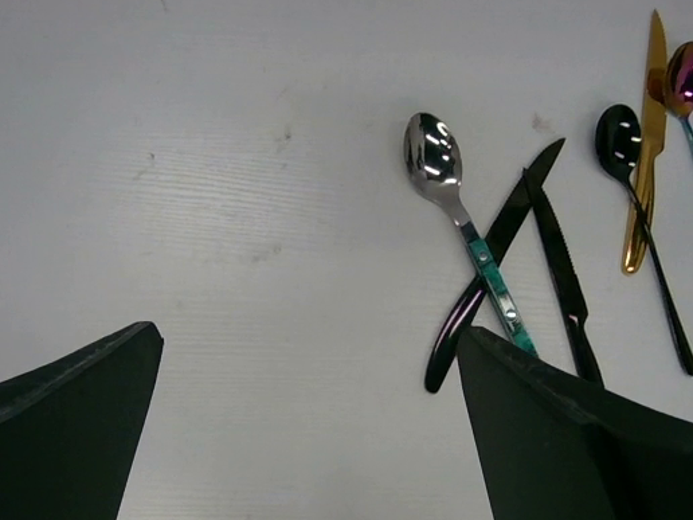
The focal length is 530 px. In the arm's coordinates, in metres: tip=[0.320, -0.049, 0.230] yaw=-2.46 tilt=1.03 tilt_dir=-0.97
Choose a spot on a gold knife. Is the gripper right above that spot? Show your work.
Gold knife: at (653, 118)
Going straight down, the gripper lands at: (278, 345)
Offset right in the image ~ 0.287 m
Offset up in the image ~ 0.175 m
Image right, in the arm's axes = (cos(yaw), sin(yaw)) = (cos(-2.46), sin(-2.46)) = (-0.777, -0.630)
Image up, in the arm's axes = (-sin(yaw), cos(yaw)) = (0.630, -0.777)
Move = offset right * image right + offset up * image up = 0.287 * (-0.777, -0.630) + 0.175 * (0.630, -0.777) = (-0.113, -0.317) m
New position = tip + move = (0.320, -0.049) + (-0.113, -0.317) = (0.207, -0.366) m
Distance to move = sqrt((-0.113)**2 + (-0.317)**2) = 0.337 m
Lined up (within 0.02 m)? 0.337 >= 0.02, so no
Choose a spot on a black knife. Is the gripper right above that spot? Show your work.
Black knife: at (567, 286)
Going straight down, the gripper lands at: (278, 345)
Offset right in the image ~ 0.209 m
Offset up in the image ~ 0.043 m
Image right, in the arm's axes = (cos(yaw), sin(yaw)) = (cos(-2.46), sin(-2.46)) = (-0.777, -0.630)
Image up, in the arm's axes = (-sin(yaw), cos(yaw)) = (0.630, -0.777)
Move = offset right * image right + offset up * image up = 0.209 * (-0.777, -0.630) + 0.043 * (0.630, -0.777) = (-0.135, -0.165) m
New position = tip + move = (0.320, -0.049) + (-0.135, -0.165) = (0.185, -0.214) m
Distance to move = sqrt((-0.135)**2 + (-0.165)**2) = 0.213 m
Lined up (within 0.02 m)? 0.213 >= 0.02, so no
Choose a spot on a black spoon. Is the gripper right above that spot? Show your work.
Black spoon: at (618, 132)
Going straight down, the gripper lands at: (278, 345)
Offset right in the image ~ 0.243 m
Offset up in the image ~ 0.154 m
Image right, in the arm's axes = (cos(yaw), sin(yaw)) = (cos(-2.46), sin(-2.46)) = (-0.777, -0.630)
Image up, in the arm's axes = (-sin(yaw), cos(yaw)) = (0.630, -0.777)
Move = offset right * image right + offset up * image up = 0.243 * (-0.777, -0.630) + 0.154 * (0.630, -0.777) = (-0.092, -0.273) m
New position = tip + move = (0.320, -0.049) + (-0.092, -0.273) = (0.228, -0.322) m
Distance to move = sqrt((-0.092)**2 + (-0.273)**2) = 0.288 m
Lined up (within 0.02 m)? 0.288 >= 0.02, so no
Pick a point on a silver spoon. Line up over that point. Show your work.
Silver spoon: at (433, 159)
Going straight down, the gripper lands at: (278, 345)
Offset right in the image ~ 0.103 m
Offset up in the image ~ 0.127 m
Image right, in the arm's axes = (cos(yaw), sin(yaw)) = (cos(-2.46), sin(-2.46)) = (-0.777, -0.630)
Image up, in the arm's axes = (-sin(yaw), cos(yaw)) = (0.630, -0.777)
Move = offset right * image right + offset up * image up = 0.103 * (-0.777, -0.630) + 0.127 * (0.630, -0.777) = (0.000, -0.164) m
New position = tip + move = (0.320, -0.049) + (0.000, -0.164) = (0.320, -0.213) m
Distance to move = sqrt(0.000**2 + (-0.164)**2) = 0.164 m
Lined up before the move (within 0.02 m)? 0.164 >= 0.02, so no
